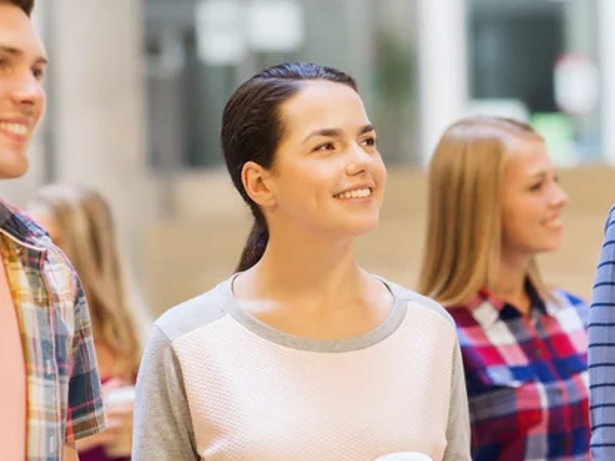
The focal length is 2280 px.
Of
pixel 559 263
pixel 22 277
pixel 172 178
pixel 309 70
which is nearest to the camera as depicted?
pixel 22 277

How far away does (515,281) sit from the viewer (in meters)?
5.91

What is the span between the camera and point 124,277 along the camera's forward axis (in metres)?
7.40

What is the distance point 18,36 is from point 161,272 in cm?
1410

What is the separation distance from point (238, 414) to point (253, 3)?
1698cm

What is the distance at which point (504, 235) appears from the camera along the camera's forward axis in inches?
232

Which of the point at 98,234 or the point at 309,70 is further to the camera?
the point at 98,234

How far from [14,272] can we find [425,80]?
17.6m

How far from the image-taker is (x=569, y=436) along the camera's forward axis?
212 inches

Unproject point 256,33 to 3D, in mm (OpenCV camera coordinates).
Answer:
(-466, -1805, 20840)

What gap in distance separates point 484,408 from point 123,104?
36.7 ft

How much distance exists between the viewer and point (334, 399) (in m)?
4.10

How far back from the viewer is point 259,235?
4.74 meters

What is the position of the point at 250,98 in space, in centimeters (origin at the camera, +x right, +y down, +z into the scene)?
(-11, -26, 453)

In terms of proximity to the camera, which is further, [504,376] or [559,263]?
[559,263]

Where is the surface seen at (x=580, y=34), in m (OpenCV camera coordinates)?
(2.54, -1.83, 21.21)

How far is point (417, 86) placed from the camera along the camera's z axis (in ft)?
69.0

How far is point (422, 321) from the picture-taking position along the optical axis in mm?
4393

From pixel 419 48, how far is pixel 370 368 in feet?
56.7

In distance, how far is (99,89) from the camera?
15692mm

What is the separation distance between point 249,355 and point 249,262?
2.15 ft

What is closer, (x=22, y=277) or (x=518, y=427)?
(x=22, y=277)

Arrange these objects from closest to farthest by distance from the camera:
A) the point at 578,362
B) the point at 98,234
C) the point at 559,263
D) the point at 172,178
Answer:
the point at 578,362 → the point at 98,234 → the point at 559,263 → the point at 172,178
